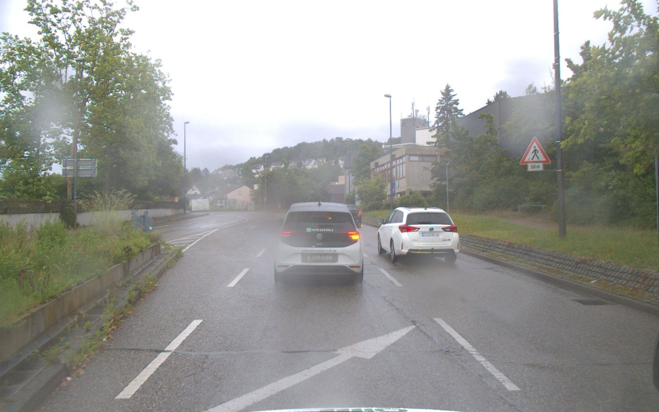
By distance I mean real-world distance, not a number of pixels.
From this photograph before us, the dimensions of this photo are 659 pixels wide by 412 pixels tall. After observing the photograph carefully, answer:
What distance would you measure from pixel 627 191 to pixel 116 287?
28.7m

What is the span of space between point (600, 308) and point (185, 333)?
6160 millimetres

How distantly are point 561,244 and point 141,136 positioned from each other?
29905 millimetres

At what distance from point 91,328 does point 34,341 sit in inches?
29.1

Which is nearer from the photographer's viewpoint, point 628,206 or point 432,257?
point 432,257

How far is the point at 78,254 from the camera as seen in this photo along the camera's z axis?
781 centimetres

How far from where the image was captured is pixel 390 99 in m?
46.8

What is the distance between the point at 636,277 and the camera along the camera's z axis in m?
9.58

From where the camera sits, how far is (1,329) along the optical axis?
4639mm

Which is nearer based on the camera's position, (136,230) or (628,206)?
(136,230)

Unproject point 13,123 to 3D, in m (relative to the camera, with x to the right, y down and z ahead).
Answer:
(-24.80, -5.86, 42.82)

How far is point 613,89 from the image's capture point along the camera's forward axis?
40.2ft

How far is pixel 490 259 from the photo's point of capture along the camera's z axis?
15678 millimetres

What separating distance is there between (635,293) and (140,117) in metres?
38.8

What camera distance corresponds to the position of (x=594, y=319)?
7.63 m

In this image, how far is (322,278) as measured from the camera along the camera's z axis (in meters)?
10.1

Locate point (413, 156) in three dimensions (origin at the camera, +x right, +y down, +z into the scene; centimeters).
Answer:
(907, -517, 6429)

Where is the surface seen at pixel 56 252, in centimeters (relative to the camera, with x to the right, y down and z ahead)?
(-426, 72, 847)

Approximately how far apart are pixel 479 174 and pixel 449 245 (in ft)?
110

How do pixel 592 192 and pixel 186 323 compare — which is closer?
pixel 186 323

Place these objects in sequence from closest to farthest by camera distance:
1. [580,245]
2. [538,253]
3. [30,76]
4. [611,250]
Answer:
[611,250], [580,245], [538,253], [30,76]

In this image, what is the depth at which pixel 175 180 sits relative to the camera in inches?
2147

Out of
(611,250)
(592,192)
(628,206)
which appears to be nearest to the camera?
(611,250)
